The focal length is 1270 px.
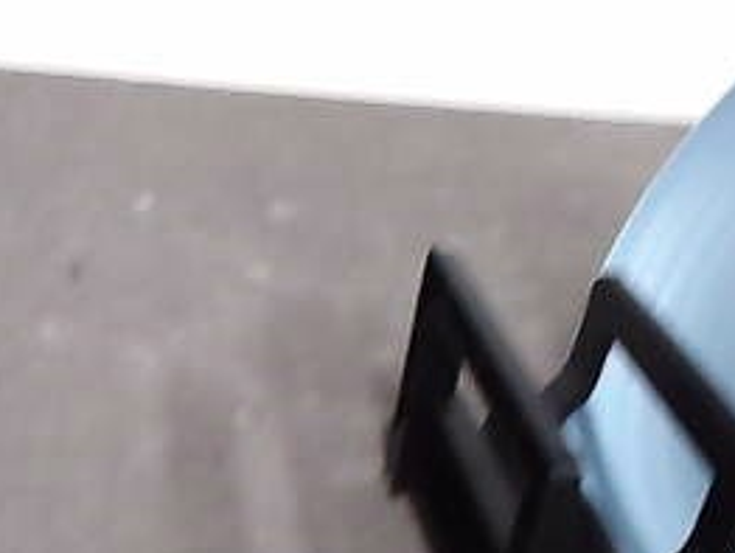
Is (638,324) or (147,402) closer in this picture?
(638,324)

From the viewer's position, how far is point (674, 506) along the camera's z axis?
37.3 cm

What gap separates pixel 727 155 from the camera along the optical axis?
1.357ft

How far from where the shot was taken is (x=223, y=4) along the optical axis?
0.757m

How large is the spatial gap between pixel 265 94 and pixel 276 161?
0.118 metres

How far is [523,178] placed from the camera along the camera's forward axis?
69.3 cm

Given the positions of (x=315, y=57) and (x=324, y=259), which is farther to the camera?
(x=315, y=57)

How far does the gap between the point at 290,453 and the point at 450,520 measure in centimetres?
7.0

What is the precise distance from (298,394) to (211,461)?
0.058 m

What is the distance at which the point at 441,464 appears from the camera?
36.9 cm

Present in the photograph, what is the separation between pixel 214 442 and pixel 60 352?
0.074 metres

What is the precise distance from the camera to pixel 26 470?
37.3 cm

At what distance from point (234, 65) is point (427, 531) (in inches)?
17.90

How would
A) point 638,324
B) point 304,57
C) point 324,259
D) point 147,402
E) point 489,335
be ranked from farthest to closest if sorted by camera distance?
point 304,57 → point 324,259 → point 147,402 → point 638,324 → point 489,335

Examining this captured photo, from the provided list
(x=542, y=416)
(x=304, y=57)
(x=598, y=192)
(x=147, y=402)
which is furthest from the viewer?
(x=304, y=57)

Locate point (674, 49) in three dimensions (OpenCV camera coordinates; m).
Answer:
(0.185, -0.135, 0.815)

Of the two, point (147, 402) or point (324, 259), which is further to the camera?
point (324, 259)

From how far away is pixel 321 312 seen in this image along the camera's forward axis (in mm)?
508

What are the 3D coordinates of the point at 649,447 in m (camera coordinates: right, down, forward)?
(0.085, 0.052, 0.388)

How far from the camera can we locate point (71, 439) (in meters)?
0.393

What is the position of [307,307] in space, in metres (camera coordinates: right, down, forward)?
(-0.024, 0.012, 0.509)

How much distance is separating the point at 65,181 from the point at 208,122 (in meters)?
0.127

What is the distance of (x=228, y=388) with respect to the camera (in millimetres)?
439
